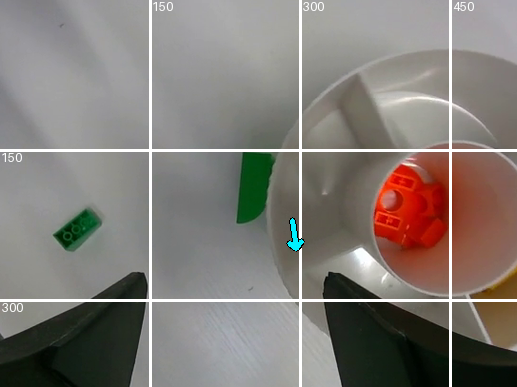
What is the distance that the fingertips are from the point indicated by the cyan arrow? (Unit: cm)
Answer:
5.3cm
